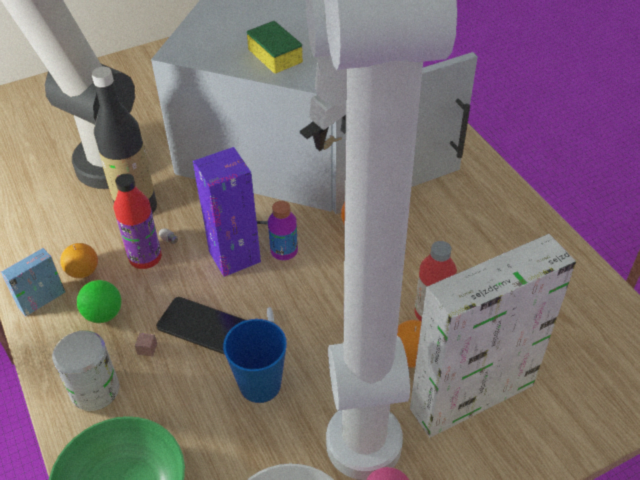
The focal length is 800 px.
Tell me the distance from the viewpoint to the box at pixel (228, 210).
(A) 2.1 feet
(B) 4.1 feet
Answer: B
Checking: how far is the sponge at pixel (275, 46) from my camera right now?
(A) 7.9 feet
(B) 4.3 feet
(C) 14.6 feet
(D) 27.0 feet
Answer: B
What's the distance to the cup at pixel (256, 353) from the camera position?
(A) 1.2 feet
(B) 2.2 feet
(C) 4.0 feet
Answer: C
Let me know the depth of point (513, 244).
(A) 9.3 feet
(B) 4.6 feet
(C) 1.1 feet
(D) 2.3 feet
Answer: B
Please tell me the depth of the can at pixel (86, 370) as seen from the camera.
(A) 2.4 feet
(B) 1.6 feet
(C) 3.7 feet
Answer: C
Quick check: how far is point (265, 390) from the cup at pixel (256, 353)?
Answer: 0.2 feet
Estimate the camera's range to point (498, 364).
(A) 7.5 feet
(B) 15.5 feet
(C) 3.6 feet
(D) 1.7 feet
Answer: C
